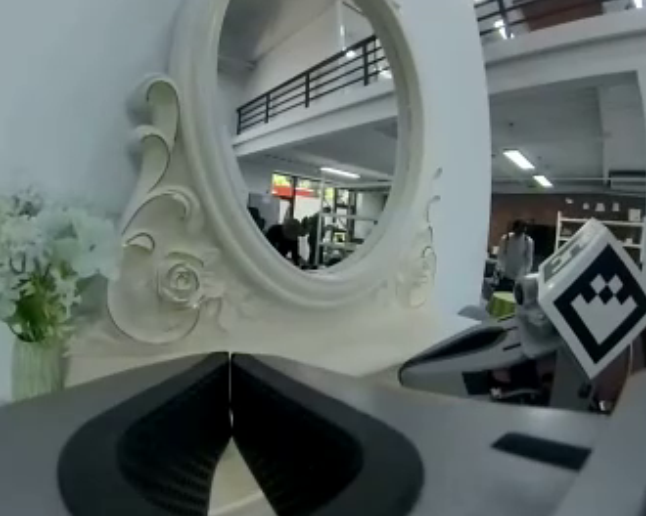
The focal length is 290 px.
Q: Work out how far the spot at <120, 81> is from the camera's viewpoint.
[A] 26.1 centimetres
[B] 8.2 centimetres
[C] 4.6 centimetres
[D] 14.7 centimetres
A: A
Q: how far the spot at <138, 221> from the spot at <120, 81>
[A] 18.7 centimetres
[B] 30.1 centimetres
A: A
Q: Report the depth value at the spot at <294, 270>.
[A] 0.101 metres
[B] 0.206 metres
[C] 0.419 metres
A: C
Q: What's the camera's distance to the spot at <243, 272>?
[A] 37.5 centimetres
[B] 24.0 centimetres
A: A
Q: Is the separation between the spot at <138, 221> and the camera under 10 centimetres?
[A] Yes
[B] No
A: B
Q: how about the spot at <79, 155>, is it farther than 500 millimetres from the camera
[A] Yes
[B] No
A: B
